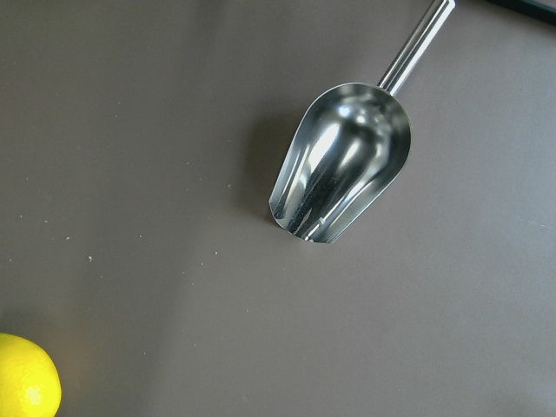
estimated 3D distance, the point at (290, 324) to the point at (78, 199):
22.5 cm
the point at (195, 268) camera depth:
37.0 cm
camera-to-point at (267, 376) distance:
37.3 cm
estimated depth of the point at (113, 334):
36.4 cm
